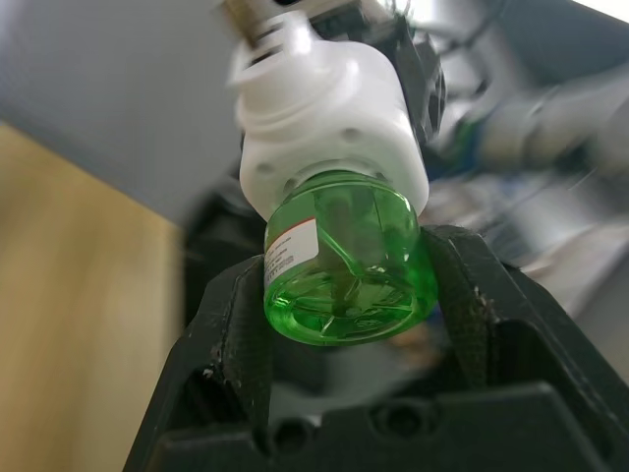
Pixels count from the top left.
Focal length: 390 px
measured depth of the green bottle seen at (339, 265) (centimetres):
8
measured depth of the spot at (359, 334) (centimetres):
10
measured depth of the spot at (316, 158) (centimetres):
11
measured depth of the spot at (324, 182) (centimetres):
10
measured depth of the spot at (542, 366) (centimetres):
6
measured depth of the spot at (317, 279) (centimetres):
9
